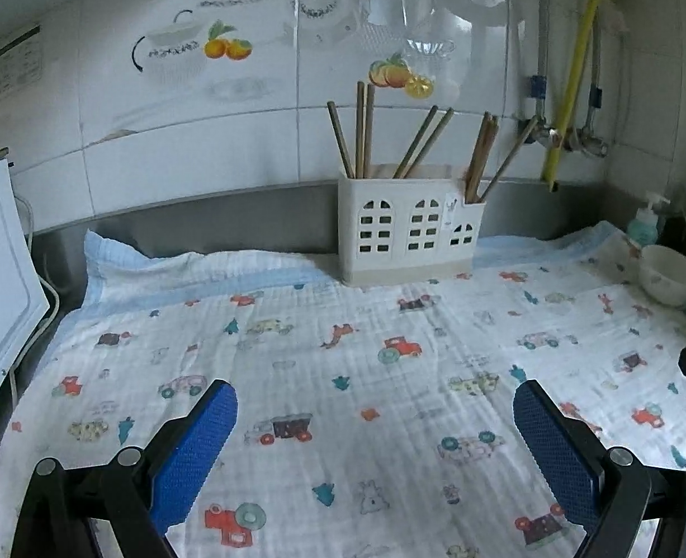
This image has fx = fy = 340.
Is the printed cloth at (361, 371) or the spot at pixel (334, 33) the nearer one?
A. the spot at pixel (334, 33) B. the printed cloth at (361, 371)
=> B. the printed cloth at (361, 371)
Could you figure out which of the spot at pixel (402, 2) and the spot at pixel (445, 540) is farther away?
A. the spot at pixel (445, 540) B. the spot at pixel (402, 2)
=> B. the spot at pixel (402, 2)
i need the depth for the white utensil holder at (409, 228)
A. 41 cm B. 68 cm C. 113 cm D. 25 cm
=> A. 41 cm
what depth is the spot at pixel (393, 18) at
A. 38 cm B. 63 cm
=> A. 38 cm
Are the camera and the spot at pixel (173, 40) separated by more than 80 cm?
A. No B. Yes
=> A. No
